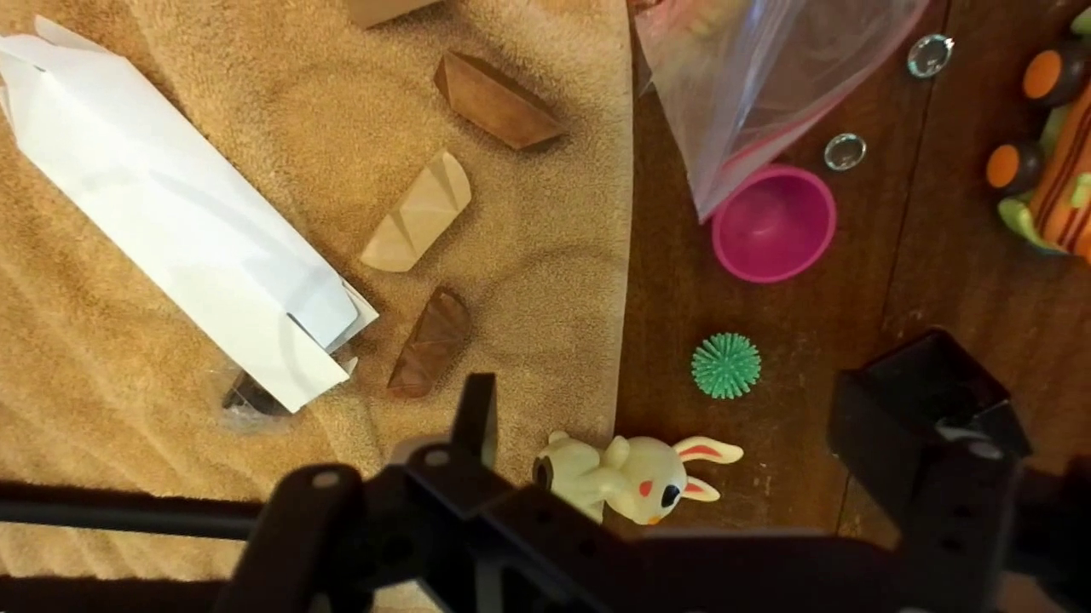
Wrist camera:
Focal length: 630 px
**Can I get the width of the green spiky ball at column 724, row 366? No need to be exact.**
The estimated width of the green spiky ball at column 724, row 366 is 4 cm.

**Is the white box at column 171, row 213 or is the green spiky ball at column 724, row 366 the farther one from the camera?**
Of the white box at column 171, row 213 and the green spiky ball at column 724, row 366, the one sitting further away is the green spiky ball.

**please estimate depth for the purple bowl at column 772, row 223
No need to be exact.**
The purple bowl at column 772, row 223 lies at roughly 33 cm from the camera.

